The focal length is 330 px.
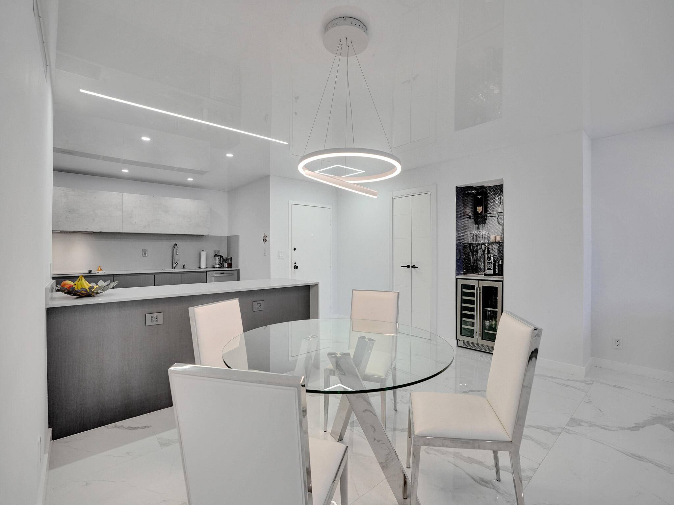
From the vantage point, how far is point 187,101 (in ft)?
9.04

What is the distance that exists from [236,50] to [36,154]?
1.25 m

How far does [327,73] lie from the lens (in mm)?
2369

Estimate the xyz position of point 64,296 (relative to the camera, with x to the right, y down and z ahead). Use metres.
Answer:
(-1.97, 0.32, 2.40)

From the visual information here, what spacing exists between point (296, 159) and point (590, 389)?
401 centimetres

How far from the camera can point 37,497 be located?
4.75 ft

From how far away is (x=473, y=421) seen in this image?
148 centimetres

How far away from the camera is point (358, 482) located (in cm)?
176

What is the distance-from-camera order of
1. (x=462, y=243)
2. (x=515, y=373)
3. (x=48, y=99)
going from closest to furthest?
(x=515, y=373)
(x=48, y=99)
(x=462, y=243)

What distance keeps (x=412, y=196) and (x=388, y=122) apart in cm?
178

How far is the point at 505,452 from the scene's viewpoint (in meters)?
2.08

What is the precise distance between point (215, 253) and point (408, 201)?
12.7 feet

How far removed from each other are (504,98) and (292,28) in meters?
1.80

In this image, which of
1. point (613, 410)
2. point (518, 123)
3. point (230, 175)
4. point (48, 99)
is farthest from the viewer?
point (230, 175)

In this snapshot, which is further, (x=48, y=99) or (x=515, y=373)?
(x=48, y=99)

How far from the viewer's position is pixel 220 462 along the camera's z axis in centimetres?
90

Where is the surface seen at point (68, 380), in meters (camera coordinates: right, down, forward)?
(-1.77, 0.84, 2.19)

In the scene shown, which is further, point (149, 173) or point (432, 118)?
point (149, 173)

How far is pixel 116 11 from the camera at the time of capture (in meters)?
1.71

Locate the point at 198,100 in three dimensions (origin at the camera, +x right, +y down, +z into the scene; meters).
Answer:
(-1.15, -1.26, 2.75)

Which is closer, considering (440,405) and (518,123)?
(440,405)

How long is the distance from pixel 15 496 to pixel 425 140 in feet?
12.4

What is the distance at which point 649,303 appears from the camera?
3.29 m
